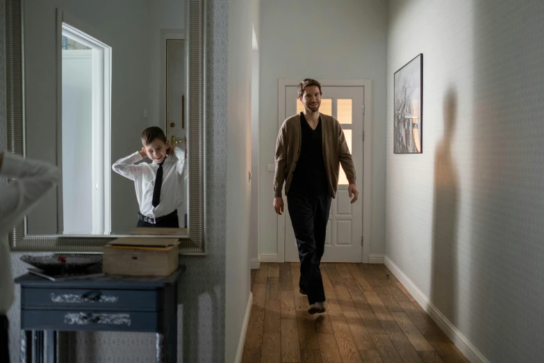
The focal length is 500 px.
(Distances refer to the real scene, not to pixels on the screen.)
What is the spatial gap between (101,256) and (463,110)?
7.00 feet

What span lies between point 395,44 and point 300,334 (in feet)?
9.58

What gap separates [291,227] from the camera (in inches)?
204

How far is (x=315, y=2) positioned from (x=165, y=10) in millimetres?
3259

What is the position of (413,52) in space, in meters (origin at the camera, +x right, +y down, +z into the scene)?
(1.15, -1.05, 4.09)

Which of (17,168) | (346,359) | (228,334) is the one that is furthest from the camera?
(346,359)

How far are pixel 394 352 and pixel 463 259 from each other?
673 millimetres

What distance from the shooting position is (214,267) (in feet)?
7.14

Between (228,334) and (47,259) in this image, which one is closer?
(47,259)

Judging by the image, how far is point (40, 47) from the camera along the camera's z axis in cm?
215

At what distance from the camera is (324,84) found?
508 cm

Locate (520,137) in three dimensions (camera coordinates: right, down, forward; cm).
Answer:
(111, -20, 225)

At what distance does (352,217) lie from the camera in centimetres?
518

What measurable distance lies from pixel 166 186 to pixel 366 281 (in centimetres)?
279

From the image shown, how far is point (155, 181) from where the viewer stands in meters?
2.15

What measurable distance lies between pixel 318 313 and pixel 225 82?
79.9 inches

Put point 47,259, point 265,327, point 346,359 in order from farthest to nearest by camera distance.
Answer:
1. point 265,327
2. point 346,359
3. point 47,259

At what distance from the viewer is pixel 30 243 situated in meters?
2.19

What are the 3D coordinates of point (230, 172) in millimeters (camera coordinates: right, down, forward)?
(-192, -40, 2314)

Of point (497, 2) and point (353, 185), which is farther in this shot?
point (353, 185)

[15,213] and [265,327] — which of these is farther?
[265,327]

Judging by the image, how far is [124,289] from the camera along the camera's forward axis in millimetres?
1825

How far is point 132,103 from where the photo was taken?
213 centimetres
